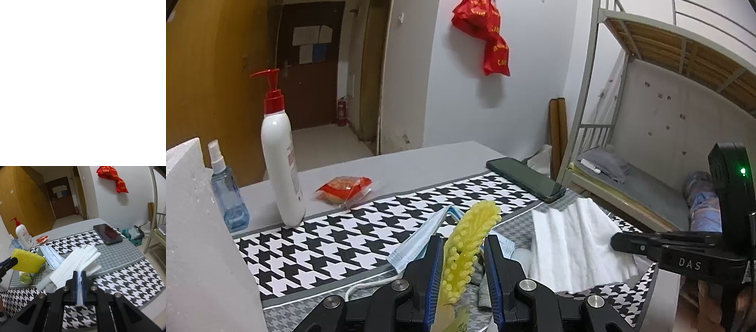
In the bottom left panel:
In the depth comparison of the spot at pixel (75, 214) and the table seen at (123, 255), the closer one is the table seen at (123, 255).
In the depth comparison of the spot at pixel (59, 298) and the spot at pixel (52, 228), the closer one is the spot at pixel (59, 298).
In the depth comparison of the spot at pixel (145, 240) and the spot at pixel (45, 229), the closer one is the spot at pixel (145, 240).
